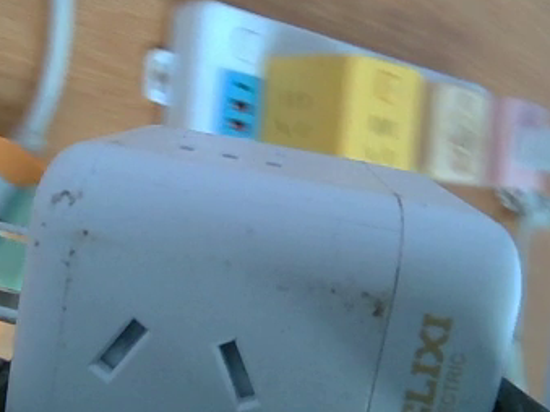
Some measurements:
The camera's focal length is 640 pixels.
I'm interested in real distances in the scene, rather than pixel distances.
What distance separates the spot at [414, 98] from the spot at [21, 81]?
19.4 cm

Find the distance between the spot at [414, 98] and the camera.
33.3 cm

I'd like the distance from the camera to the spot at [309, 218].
7.3 cm

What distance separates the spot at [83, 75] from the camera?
29.1 cm

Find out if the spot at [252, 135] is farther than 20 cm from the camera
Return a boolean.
true

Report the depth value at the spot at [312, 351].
7.3 cm

